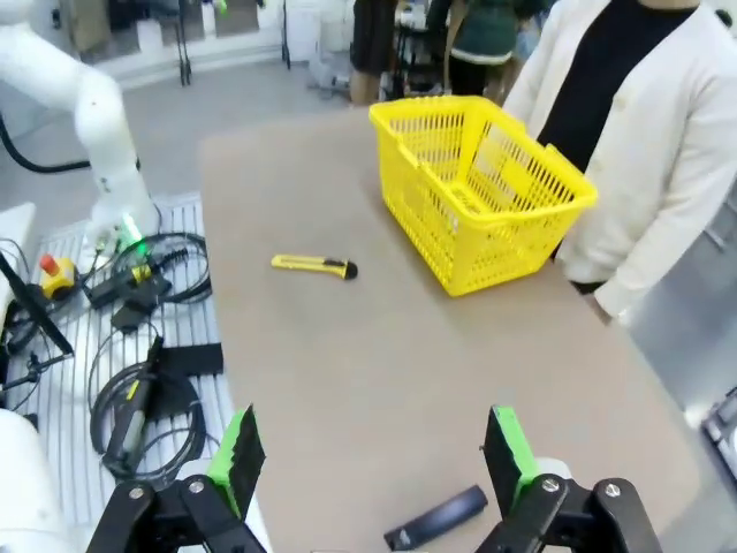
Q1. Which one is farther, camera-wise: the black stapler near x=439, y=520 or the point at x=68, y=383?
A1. The point at x=68, y=383.

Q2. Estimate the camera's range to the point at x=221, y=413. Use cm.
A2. About 65.3 centimeters.

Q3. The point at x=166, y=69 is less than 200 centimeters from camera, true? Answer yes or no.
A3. No.

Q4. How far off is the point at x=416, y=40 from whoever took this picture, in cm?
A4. About 270.5 centimeters.

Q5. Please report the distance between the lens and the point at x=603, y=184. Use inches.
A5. About 25.3 inches.

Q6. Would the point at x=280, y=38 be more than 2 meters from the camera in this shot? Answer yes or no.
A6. Yes.

